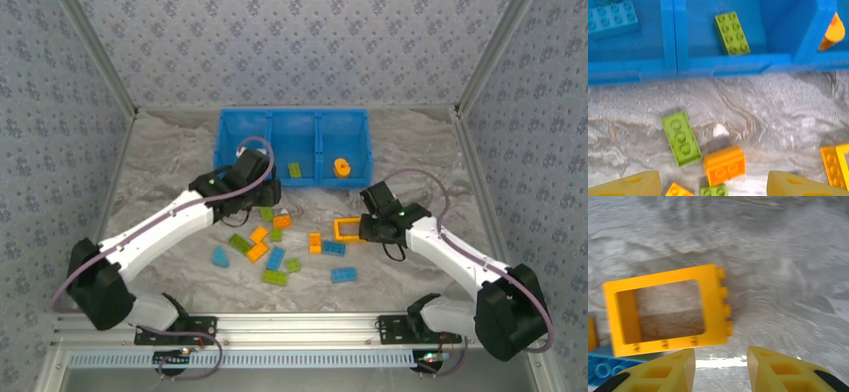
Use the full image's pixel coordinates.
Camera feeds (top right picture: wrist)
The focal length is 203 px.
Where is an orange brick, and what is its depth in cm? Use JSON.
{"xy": [724, 165], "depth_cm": 23.5}
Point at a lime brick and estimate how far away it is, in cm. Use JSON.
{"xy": [732, 32], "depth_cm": 27.7}
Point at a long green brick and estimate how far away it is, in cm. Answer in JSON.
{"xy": [681, 138], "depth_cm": 25.3}
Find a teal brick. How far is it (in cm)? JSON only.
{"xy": [609, 17], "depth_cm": 25.3}
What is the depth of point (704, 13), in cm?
29.8
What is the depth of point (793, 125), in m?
0.290
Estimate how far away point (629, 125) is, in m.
0.255
